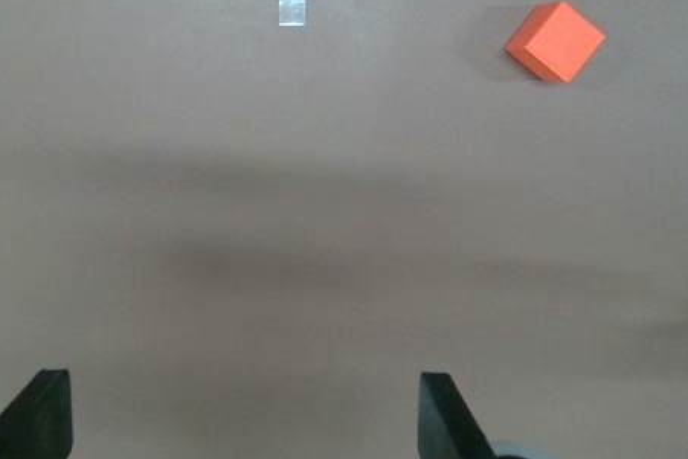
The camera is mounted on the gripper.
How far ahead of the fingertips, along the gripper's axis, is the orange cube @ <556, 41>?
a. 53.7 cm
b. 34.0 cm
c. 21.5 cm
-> b. 34.0 cm
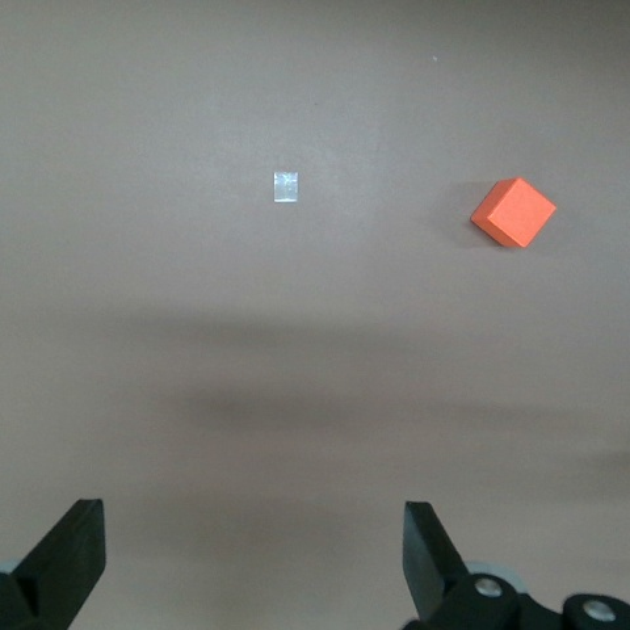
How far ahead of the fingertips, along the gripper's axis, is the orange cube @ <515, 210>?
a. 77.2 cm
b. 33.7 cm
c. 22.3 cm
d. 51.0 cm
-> b. 33.7 cm
